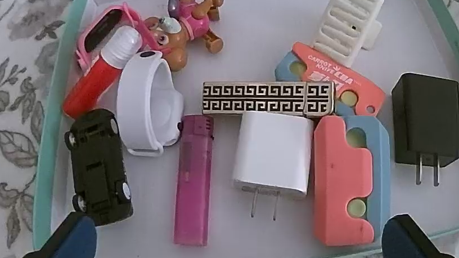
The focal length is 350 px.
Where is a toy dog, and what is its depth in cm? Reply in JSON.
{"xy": [190, 18], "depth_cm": 23.8}
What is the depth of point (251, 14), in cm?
26.9
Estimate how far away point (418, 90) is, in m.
0.19
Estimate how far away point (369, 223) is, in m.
0.17
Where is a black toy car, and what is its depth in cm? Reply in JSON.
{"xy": [94, 143], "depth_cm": 20.2}
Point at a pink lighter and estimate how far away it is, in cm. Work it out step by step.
Position in the image: (194, 173)
Opposite edges: (190, 245), (197, 114)
Apparent span = √((197 − 190)² + (245 − 114)²) = 131 px
Physical span ≈ 8.0 cm
Depth = focal length × physical span / apparent span = 350 × 8.0 / 131 = 21.4 cm
